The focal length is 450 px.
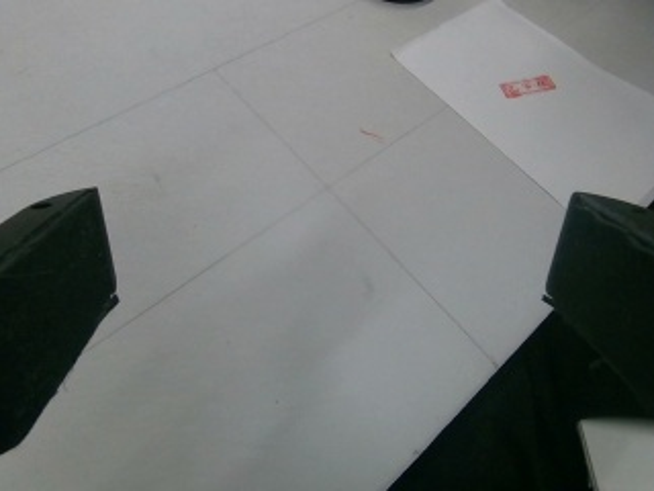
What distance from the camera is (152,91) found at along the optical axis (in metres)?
0.218

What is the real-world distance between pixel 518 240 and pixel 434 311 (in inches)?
2.37

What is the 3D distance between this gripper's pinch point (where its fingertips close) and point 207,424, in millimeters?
93

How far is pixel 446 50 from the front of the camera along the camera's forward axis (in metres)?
0.270

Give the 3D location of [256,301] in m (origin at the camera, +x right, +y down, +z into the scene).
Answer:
(-0.029, 0.023, 0.180)

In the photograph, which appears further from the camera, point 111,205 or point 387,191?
point 387,191

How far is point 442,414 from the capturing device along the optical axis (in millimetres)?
174

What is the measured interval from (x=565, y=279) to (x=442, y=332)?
0.350 feet

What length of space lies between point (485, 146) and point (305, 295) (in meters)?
0.131

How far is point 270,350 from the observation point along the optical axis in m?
0.172

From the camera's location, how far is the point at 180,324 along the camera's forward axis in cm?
17.0

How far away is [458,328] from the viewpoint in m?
0.191

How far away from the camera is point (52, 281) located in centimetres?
6.7

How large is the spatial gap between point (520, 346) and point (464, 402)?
0.037m

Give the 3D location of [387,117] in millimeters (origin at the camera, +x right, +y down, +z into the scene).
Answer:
(32, -68, 238)

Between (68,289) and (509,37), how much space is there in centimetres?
29.9

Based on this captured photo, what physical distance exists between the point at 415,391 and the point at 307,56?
0.185 metres

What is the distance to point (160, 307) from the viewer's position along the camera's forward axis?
0.562ft

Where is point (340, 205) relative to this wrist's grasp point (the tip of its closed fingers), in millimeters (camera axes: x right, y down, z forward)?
(8, -14, 100)

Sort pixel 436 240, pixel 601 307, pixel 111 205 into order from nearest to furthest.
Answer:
pixel 601 307 → pixel 111 205 → pixel 436 240

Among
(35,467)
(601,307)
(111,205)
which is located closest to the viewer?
(601,307)

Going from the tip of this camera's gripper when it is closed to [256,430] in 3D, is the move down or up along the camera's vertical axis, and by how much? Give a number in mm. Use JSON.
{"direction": "down", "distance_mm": 71}

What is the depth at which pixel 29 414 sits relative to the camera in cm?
6.3

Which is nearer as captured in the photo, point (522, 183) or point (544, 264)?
point (544, 264)

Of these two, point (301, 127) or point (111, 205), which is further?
point (301, 127)

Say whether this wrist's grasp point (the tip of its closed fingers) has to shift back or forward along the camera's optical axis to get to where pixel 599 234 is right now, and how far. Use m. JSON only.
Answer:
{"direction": "back", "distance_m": 0.029}

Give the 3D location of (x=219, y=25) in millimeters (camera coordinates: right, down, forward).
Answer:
(-61, -125, 248)
